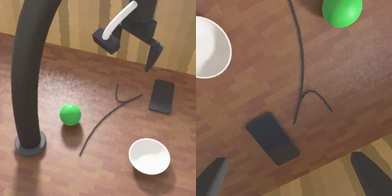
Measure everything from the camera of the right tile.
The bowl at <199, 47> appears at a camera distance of 333 millimetres.
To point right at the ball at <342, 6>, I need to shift 89 millimetres to the right and 118 millimetres up.
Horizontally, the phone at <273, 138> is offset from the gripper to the left.
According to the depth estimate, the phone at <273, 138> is 415 millimetres from the camera.
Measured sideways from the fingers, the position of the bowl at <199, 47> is 169 millimetres to the left.
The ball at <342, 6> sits 270 millimetres from the camera.
